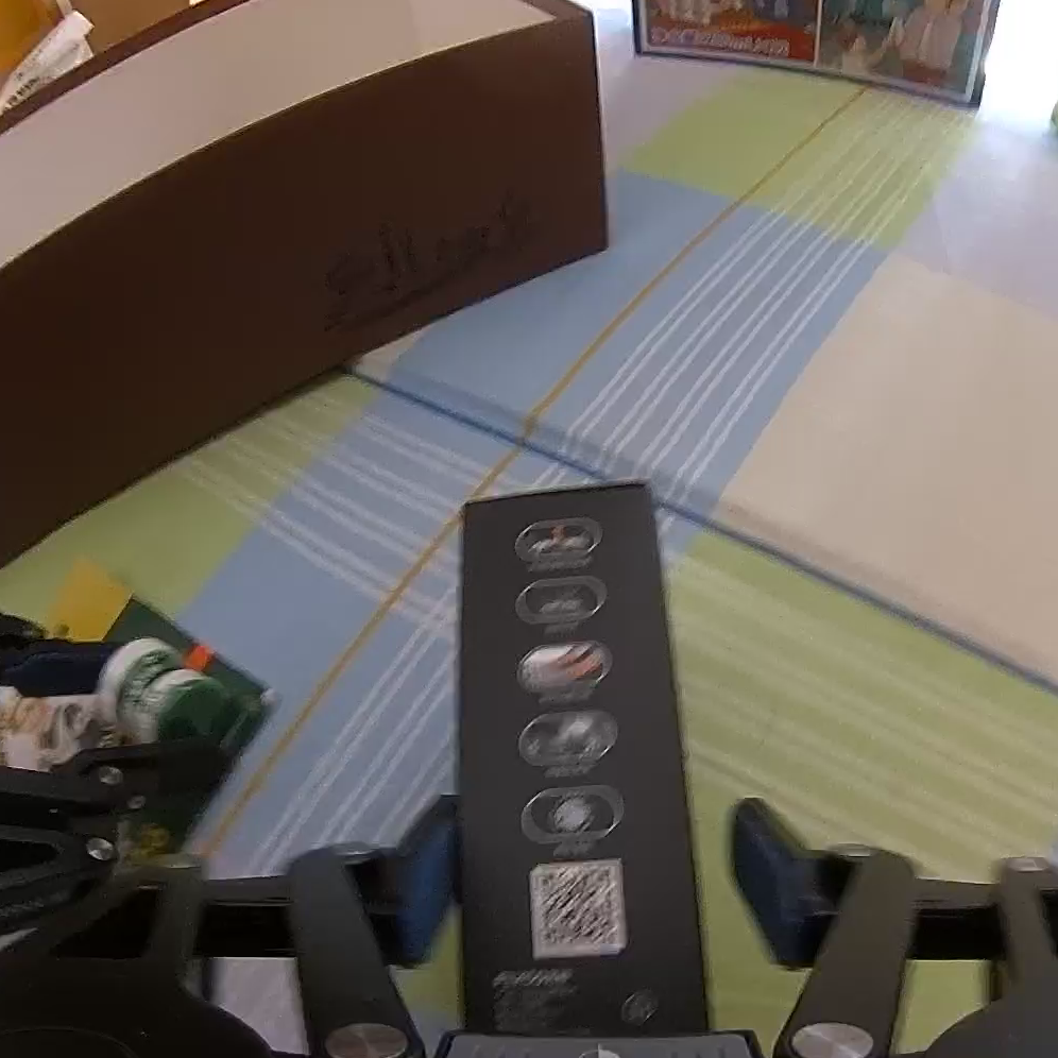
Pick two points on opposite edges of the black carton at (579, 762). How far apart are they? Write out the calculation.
True size ≈ 3.4 cm
Opposite edges: (460, 771), (682, 756)
Size in pixels = sqrt((682 - 460)^2 + (771 - 756)^2) = 223 px
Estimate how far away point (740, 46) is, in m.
0.396
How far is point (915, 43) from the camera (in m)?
0.354
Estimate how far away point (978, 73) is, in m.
0.356
